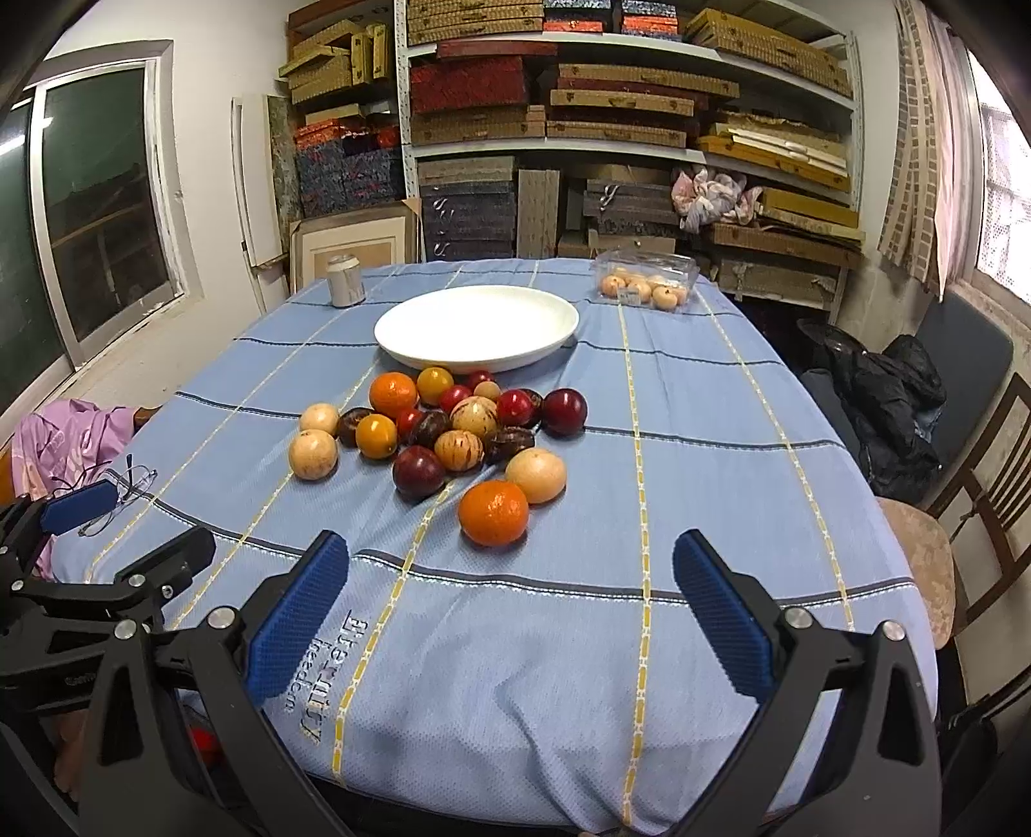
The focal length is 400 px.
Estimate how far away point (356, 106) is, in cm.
128.1
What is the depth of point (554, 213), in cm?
141.8
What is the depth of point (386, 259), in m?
1.475
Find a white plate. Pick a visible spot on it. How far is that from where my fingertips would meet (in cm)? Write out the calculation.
Where the fingertips would meet: at (512, 532), depth ≈ 12.9 cm
White plate: at (470, 326), depth ≈ 53.9 cm
Ahead = object depth - fingertip depth = 53.9 - 12.9 = 41.0 cm
Right of the fingertips ≈ -5.5 cm
Down from the fingertips ≈ -17.2 cm
Total distance = √(ahead² + right² + down²) = √(41.0² + (-5.5)² + (-17.2)²) = 44.8 cm
